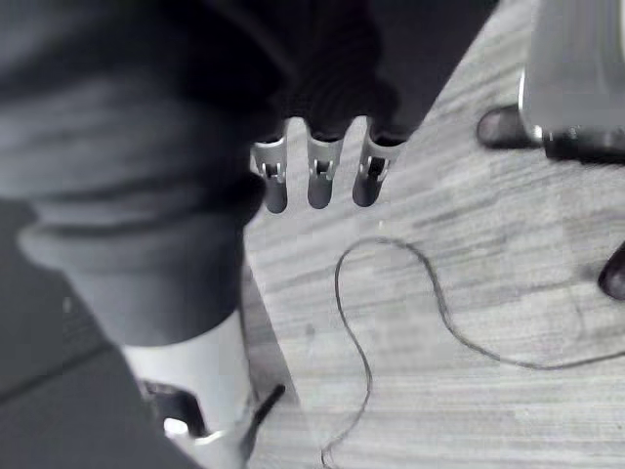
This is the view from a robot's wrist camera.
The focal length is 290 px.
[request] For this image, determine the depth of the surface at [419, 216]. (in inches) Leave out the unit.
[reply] 23.4
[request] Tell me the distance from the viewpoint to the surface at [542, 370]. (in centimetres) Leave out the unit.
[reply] 54.5
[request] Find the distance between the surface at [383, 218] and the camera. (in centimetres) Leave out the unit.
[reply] 63.1
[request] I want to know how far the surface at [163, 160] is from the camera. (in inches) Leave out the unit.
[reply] 1.9
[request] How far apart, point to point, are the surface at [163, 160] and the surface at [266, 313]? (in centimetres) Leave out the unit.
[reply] 87.7
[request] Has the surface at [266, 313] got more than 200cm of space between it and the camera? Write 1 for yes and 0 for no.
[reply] 0
